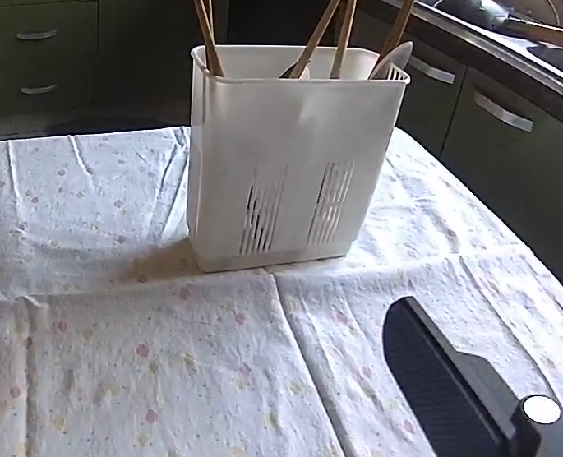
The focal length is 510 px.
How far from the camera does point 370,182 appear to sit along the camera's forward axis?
38.0cm

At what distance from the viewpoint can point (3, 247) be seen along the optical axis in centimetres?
36.0

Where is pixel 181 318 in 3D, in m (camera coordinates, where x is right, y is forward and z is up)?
(-0.068, 0.343, -0.063)

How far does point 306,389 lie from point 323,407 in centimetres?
1.7

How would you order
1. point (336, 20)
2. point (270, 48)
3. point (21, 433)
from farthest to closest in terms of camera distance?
1. point (336, 20)
2. point (270, 48)
3. point (21, 433)

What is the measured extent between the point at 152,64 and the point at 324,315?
5.853 ft

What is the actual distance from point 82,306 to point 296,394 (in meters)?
0.157

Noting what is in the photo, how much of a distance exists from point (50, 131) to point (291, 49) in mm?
1766

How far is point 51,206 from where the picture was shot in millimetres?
411

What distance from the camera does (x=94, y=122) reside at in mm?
1912

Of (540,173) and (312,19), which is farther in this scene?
(312,19)

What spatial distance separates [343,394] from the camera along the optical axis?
31.7 centimetres

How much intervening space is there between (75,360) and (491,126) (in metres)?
0.740

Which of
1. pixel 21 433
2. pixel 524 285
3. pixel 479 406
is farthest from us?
pixel 524 285

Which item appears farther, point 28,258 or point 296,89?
point 28,258

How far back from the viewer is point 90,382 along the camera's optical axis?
0.288 meters

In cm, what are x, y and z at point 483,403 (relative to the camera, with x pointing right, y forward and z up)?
(3.6, 7.9, -3.0)

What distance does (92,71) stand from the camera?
1805mm

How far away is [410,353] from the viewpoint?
0.103 m

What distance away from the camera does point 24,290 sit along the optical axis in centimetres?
33.0

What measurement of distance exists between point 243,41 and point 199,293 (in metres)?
1.368

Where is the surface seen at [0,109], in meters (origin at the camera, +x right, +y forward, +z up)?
(-1.085, 1.709, 0.451)
